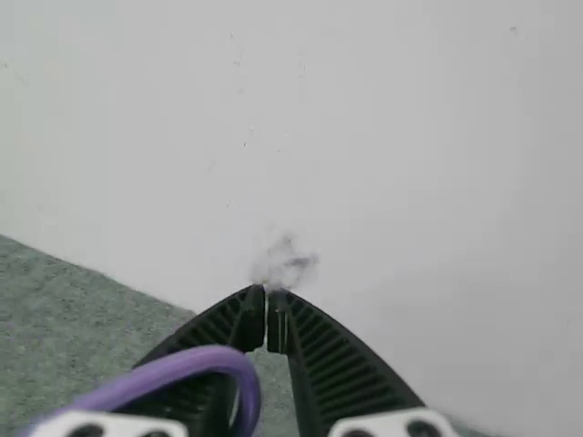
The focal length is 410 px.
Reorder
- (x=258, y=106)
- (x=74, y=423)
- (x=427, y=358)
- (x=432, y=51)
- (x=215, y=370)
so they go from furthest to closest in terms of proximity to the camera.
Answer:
(x=427, y=358), (x=258, y=106), (x=432, y=51), (x=215, y=370), (x=74, y=423)

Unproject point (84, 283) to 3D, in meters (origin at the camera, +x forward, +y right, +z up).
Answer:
(0.404, -0.212, -0.063)

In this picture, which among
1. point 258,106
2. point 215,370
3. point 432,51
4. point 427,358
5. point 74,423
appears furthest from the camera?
point 427,358

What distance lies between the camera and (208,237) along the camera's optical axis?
1.168 ft

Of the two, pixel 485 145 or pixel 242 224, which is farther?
pixel 242 224

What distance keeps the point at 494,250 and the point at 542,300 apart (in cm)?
5.3

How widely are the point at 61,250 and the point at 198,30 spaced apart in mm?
273

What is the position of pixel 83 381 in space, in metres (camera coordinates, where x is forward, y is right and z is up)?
(0.319, -0.168, -0.126)

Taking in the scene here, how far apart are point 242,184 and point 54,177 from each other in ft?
0.62

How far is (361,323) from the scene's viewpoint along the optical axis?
0.35m

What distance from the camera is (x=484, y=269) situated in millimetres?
300

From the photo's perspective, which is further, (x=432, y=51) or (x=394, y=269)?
(x=394, y=269)

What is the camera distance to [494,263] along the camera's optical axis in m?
0.30

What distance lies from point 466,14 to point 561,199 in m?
0.13

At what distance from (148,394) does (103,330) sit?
1.051 ft

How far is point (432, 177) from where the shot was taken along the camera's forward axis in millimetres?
282

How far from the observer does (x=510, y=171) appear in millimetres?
269

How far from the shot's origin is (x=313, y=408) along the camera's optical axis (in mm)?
83

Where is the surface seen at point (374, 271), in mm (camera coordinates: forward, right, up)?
(325, 59, -41)

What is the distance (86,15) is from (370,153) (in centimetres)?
23.1

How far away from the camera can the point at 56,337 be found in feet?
1.14

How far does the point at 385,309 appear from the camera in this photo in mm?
337

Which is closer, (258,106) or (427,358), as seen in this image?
(258,106)
